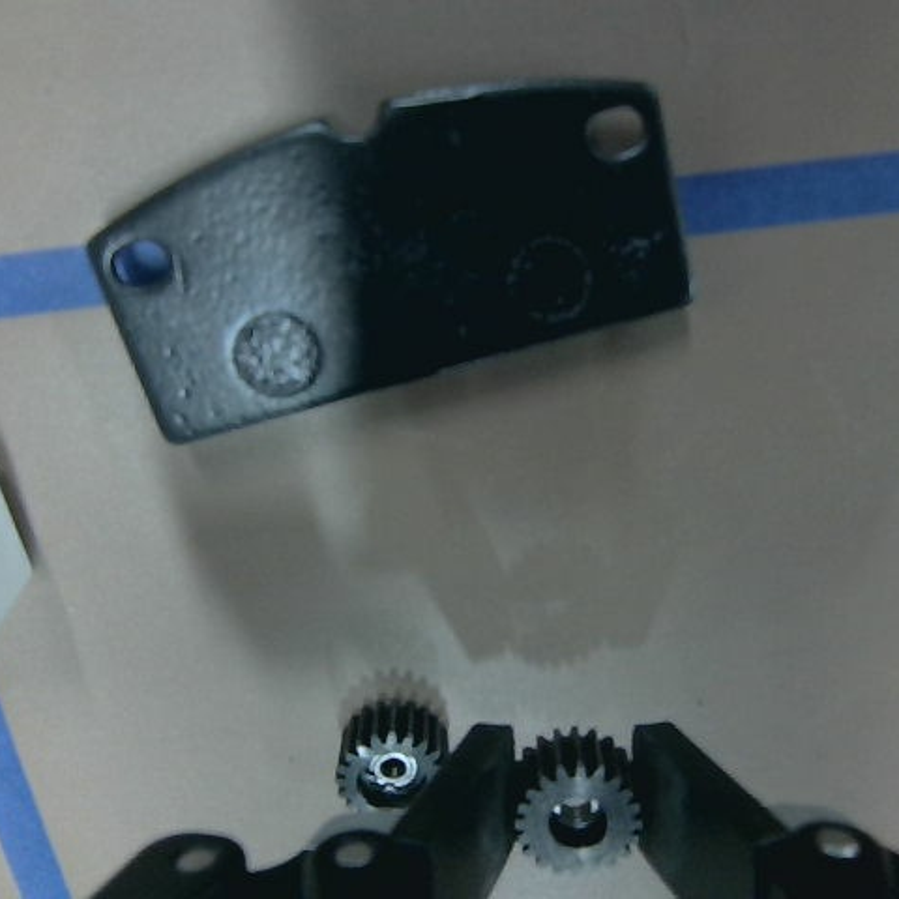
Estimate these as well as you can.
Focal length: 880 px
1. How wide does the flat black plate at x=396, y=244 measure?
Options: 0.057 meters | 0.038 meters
0.038 meters
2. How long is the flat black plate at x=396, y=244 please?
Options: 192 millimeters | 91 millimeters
91 millimeters
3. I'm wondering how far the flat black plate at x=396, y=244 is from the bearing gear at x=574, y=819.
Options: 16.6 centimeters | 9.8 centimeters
9.8 centimeters
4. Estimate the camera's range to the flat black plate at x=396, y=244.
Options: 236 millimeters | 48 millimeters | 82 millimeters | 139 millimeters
139 millimeters
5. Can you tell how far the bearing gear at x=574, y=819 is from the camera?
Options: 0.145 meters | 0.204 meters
0.145 meters
